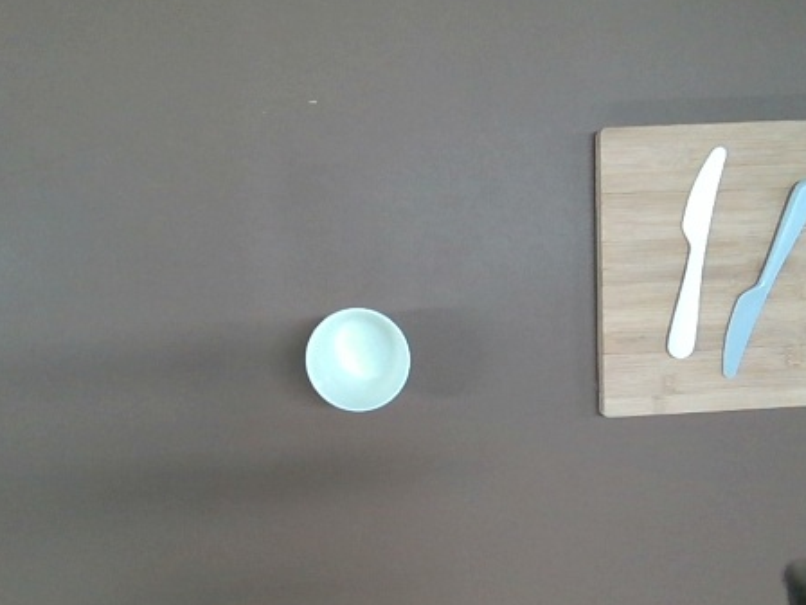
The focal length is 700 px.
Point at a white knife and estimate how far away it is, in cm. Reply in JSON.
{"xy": [698, 206], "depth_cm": 56.9}
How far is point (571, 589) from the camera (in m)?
0.638
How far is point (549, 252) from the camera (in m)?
0.584
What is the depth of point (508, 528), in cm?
62.4
